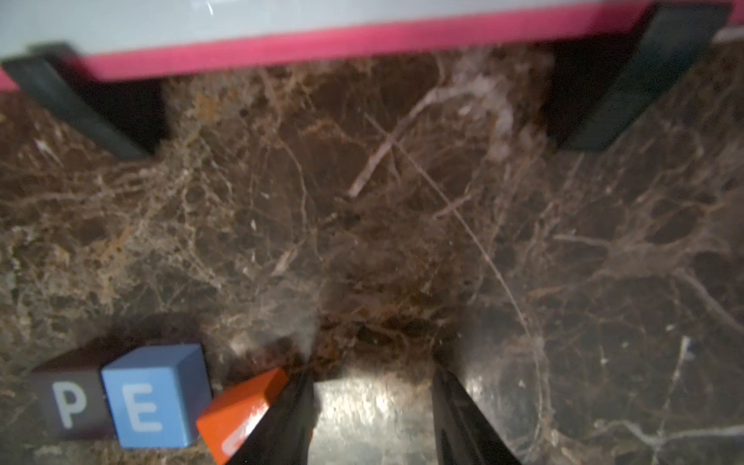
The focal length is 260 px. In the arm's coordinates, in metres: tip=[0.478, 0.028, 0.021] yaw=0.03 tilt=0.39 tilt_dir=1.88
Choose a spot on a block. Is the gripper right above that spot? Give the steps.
Block: pixel (156, 381)
Spot straight below the gripper: (371, 379)
Gap right in the image ≈ -0.076 m
Gap up in the image ≈ 0.003 m
Image right, in the arm's axes = (cos(yaw), sin(yaw)) = (cos(0.03), sin(0.03)) = (1.000, 0.030)
Image up, in the arm's axes = (-sin(yaw), cos(yaw)) = (-0.030, 1.000)
Move = gap right × image right + gap up × image up = -0.076 × (1.000, 0.030) + 0.003 × (-0.030, 1.000) = (-0.076, 0.001) m
Target = tip + move = (0.478, 0.028) + (-0.076, 0.001) = (0.402, 0.029) m
Distance to move = √((-0.076)² + 0.001²) = 0.076 m
Lined up (within 0.02 m)? 0.076 ≥ 0.02, so no
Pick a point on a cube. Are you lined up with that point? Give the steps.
Cube: pixel (66, 380)
Spot straight below the gripper: (371, 379)
Gap right in the image ≈ -0.113 m
Gap up in the image ≈ 0.000 m
Image right, in the arm's axes = (cos(yaw), sin(yaw)) = (cos(0.03), sin(0.03)) = (1.000, 0.030)
Image up, in the arm's axes = (-sin(yaw), cos(yaw)) = (-0.030, 1.000)
Move = gap right × image right + gap up × image up = -0.113 × (1.000, 0.030) + 0.000 × (-0.030, 1.000) = (-0.113, -0.003) m
Target = tip + move = (0.478, 0.028) + (-0.113, -0.003) = (0.365, 0.025) m
Distance to move = √((-0.113)² + (-0.003)²) = 0.113 m
Lined up (within 0.02 m)? 0.113 ≥ 0.02, so no
